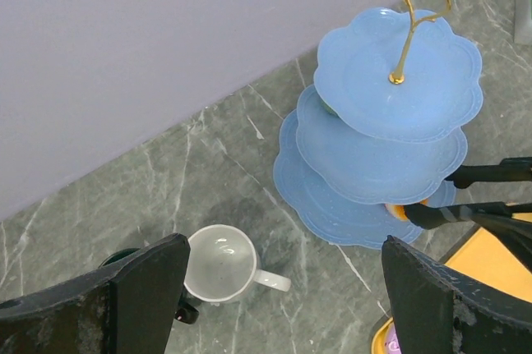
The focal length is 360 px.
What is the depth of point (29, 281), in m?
0.48
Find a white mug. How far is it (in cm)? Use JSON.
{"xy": [224, 273], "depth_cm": 45.6}
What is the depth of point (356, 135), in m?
0.43
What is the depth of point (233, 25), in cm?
47.7
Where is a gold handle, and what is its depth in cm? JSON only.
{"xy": [396, 77], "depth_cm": 33.5}
